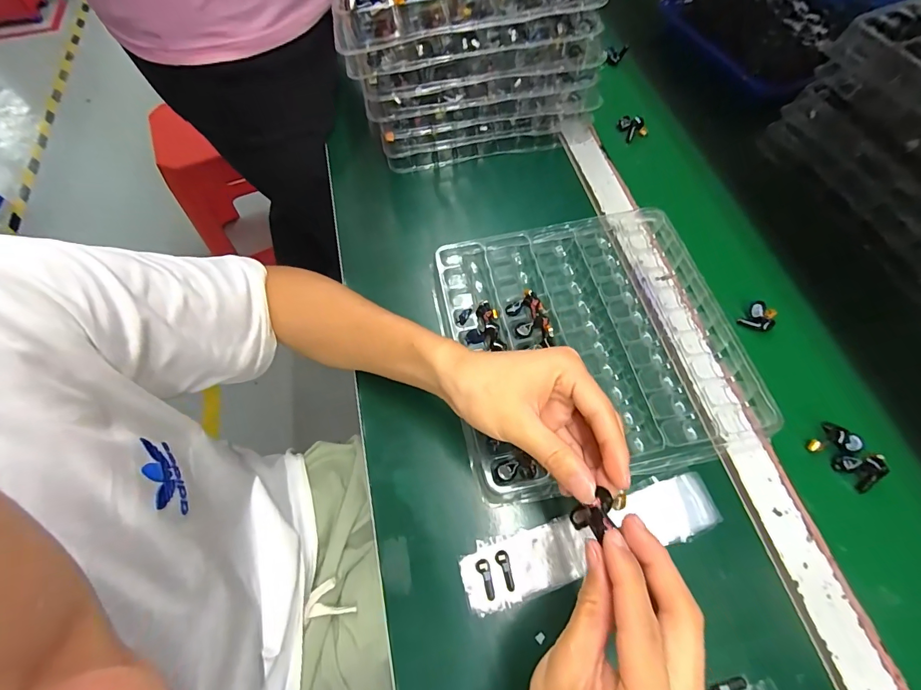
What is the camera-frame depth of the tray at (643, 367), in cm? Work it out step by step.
Edge pixels: (469, 460), (774, 399)
Physical size parallel to the image plane ~ 29.4 cm
Size in pixels = sqrt((774 - 469)**2 + (460 - 399)**2) = 311 px
Focal length ~ 420 px
Distance = focal length * physical size / size in pixels = 420 * 29.4 / 311 = 39.7 cm
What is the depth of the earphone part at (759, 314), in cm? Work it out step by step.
Edge pixels: (764, 301), (745, 327)
Physical size parallel to the image plane ~ 3.1 cm
Size in pixels = sqrt((764 - 745)**2 + (327 - 301)**2) = 32 px
Distance = focal length * physical size / size in pixels = 420 * 3.1 / 32 = 40.7 cm
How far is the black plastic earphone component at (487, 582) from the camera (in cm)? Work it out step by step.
Edge pixels: (479, 559), (494, 598)
Physical size parallel to the image plane ~ 3.1 cm
Size in pixels = sqrt((494 - 479)**2 + (598 - 559)**2) = 42 px
Distance = focal length * physical size / size in pixels = 420 * 3.1 / 42 = 31.0 cm
